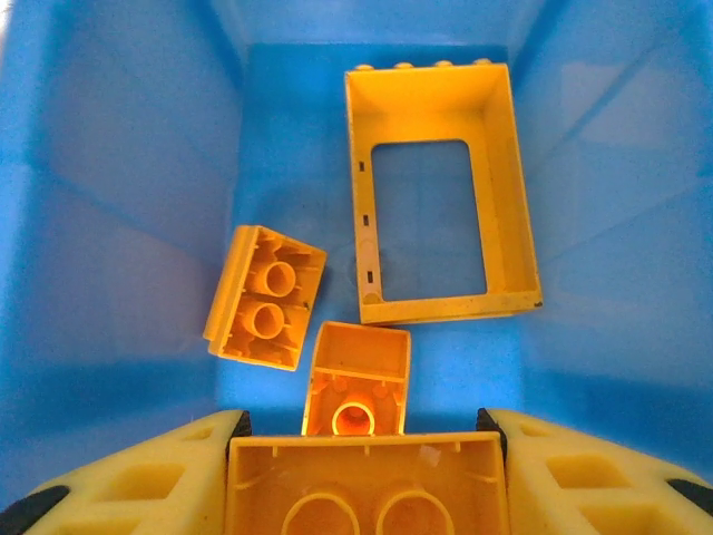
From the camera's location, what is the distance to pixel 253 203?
0.637 ft

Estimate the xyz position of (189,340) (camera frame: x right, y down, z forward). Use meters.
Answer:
(-0.060, 0.026, 0.154)

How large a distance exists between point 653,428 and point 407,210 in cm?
12.0

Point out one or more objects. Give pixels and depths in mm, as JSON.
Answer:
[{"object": "orange block", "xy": [364, 490], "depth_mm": 75}, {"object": "blue bin", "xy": [111, 223], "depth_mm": 109}]

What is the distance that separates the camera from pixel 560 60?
15.3 cm

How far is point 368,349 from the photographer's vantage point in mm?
150

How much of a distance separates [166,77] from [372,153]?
90mm

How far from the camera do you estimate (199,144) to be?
0.159m

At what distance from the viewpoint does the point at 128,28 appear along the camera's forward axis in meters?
0.114

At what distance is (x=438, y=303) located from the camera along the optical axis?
0.151 m

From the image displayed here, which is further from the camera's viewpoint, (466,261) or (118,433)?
(466,261)

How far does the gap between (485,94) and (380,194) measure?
61 millimetres

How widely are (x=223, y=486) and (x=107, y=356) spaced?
5.6 cm

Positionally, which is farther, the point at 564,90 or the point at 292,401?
the point at 292,401

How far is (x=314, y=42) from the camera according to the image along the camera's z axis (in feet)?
0.677

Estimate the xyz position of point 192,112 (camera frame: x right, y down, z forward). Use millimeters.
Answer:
(-59, -55, 152)

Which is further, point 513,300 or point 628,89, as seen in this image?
point 513,300

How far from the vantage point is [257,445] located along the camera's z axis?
0.074 meters
